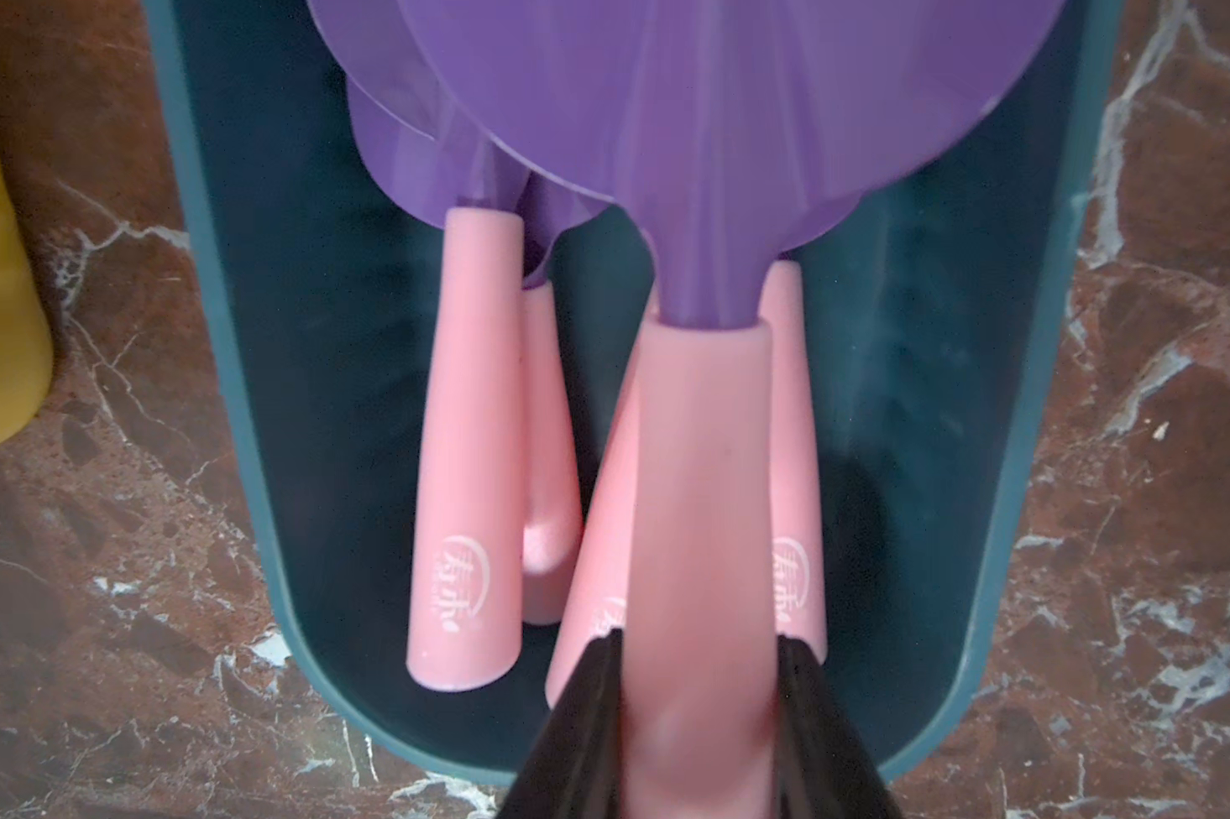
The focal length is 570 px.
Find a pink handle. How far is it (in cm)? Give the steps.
Pixel: (473, 451)
Endpoints: (422, 447), (524, 453)
Size in the image = √((524 − 422)² + (453 − 447)²) = 102 px
Real size ≈ 2.2 cm
Depth = focal length × real size ÷ size in the image = 570 × 2.2 ÷ 102 = 12.3 cm
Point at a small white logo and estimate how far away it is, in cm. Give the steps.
Pixel: (462, 577)
Endpoints: (459, 631), (463, 535)
Size in the image = √((463 − 459)² + (631 − 535)²) = 96 px
Real size ≈ 2.0 cm
Depth = focal length × real size ÷ size in the image = 570 × 2.0 ÷ 96 = 11.9 cm
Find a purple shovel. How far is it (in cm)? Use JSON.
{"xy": [724, 22], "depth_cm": 6.2}
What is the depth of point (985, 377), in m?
0.121
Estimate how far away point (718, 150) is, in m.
0.065
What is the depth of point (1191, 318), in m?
0.167
